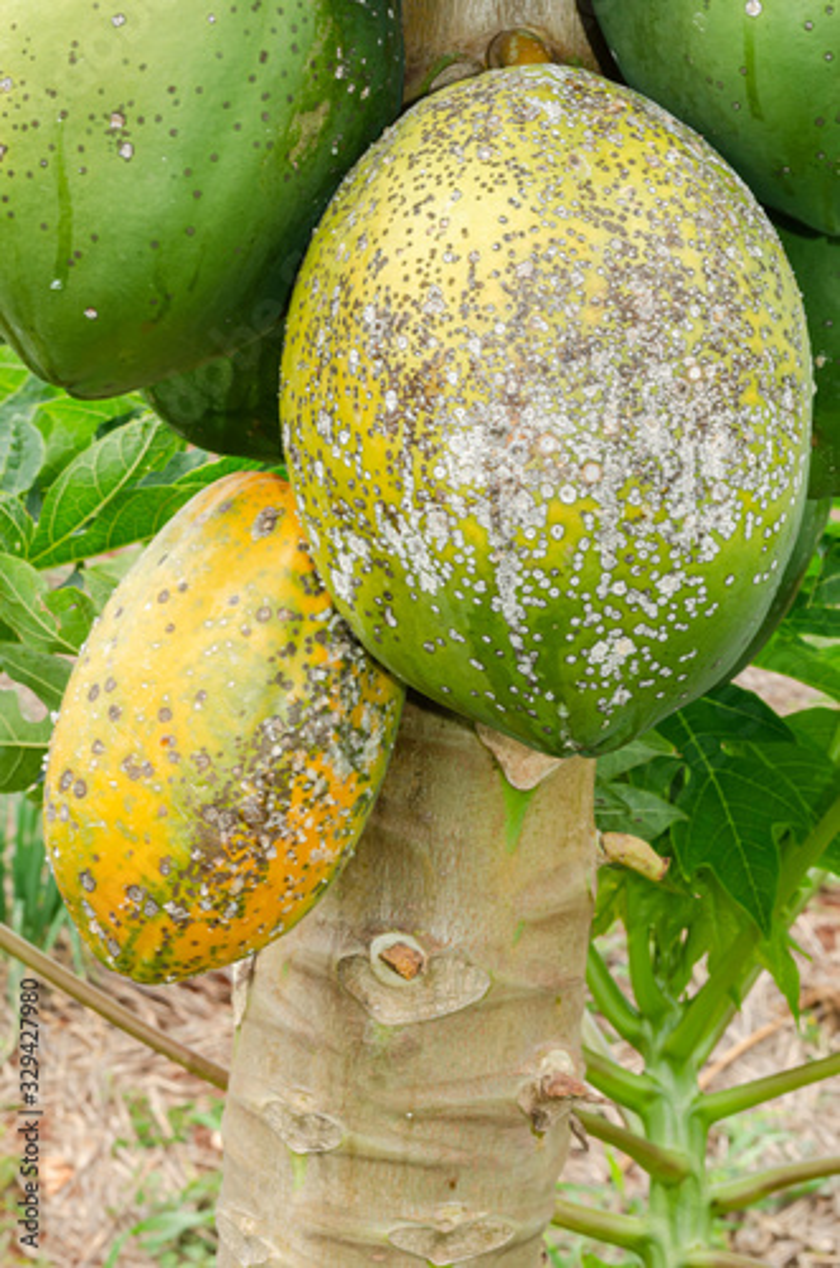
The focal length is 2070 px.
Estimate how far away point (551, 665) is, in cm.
66.3
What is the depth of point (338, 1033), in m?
0.791
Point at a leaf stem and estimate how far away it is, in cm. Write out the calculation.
Pixel: (638, 1147)
Opposite edges: (574, 1112), (689, 1175)
Apparent size = sqrt((689 - 574)**2 + (1175 - 1112)**2) = 131 px
Actual size ~ 6.9 cm
Distance from the camera = focal length * actual size / apparent size = 2070 * 6.9 / 131 = 109.0 cm
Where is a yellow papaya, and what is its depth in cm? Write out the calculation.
Pixel: (214, 741)
Opposite edges: (158, 980), (275, 478)
Apparent size = sqrt((275 - 158)**2 + (980 - 478)**2) = 515 px
Actual size ~ 17.9 cm
Distance from the camera = focal length * actual size / apparent size = 2070 * 17.9 / 515 = 71.9 cm
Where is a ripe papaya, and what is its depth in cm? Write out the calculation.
Pixel: (546, 407)
Opposite edges: (521, 72), (577, 751)
Apparent size = sqrt((577 - 521)**2 + (751 - 72)**2) = 681 px
Actual size ~ 21.5 cm
Distance from the camera = focal length * actual size / apparent size = 2070 * 21.5 / 681 = 65.4 cm
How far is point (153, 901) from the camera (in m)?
0.717
